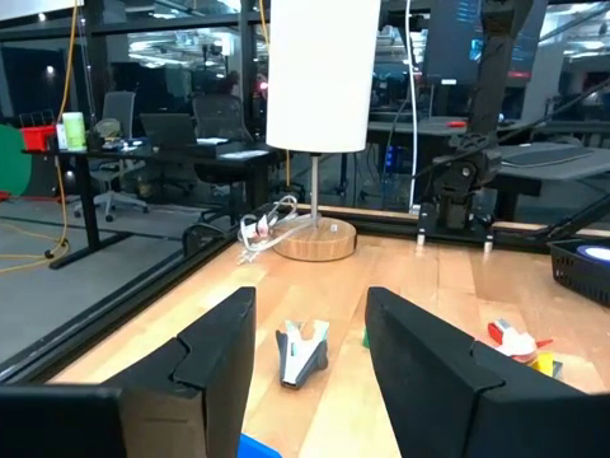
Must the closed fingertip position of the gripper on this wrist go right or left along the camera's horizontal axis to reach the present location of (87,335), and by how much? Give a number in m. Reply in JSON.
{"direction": "left", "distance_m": 0.227}

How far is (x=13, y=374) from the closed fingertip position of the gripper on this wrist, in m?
0.36

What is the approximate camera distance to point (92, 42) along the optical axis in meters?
3.46

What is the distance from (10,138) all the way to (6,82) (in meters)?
0.52

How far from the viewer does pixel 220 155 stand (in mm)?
2203

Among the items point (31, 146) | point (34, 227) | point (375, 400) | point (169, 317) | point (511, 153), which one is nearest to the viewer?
point (375, 400)

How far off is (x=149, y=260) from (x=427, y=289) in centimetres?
249.7

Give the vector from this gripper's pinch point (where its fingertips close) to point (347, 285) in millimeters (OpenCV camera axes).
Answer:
(57, 59, 468)

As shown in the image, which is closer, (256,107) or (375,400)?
(375,400)

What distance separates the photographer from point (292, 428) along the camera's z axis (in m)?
0.33

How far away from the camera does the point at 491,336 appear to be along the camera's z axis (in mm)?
466

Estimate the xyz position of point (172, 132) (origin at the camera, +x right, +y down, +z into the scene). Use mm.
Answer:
(-791, -571, 2396)

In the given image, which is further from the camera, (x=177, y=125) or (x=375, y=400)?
(x=177, y=125)

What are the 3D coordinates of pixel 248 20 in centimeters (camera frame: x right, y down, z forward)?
(-45.2, -165.1, 324.5)

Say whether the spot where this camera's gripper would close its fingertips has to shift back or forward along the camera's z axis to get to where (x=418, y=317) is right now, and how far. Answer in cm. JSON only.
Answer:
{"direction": "back", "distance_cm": 2.3}

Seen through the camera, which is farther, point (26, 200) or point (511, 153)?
point (26, 200)

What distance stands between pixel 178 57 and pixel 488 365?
3893 millimetres

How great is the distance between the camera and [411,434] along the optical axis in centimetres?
8.1

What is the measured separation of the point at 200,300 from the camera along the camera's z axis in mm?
517

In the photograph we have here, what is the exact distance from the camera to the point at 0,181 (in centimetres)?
387.6

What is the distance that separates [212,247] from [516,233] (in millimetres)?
529

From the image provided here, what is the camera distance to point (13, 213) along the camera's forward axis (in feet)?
11.80

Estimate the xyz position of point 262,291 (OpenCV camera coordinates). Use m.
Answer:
(-0.058, 0.085, 0.549)

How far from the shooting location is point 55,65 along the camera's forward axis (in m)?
3.56

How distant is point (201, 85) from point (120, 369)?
350.2cm

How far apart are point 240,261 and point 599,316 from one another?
47.7 cm

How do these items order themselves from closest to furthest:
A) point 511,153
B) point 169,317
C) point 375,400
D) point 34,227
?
point 375,400 → point 169,317 → point 511,153 → point 34,227
